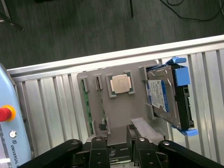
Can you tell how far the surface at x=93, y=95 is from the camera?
about 35.0 cm
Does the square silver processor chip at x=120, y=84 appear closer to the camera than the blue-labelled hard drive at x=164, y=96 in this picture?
no
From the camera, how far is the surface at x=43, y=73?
about 35.1 cm
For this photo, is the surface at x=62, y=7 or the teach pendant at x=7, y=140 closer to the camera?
the teach pendant at x=7, y=140
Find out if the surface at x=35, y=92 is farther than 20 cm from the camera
yes
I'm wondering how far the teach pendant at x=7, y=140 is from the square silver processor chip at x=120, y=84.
about 29.1 cm
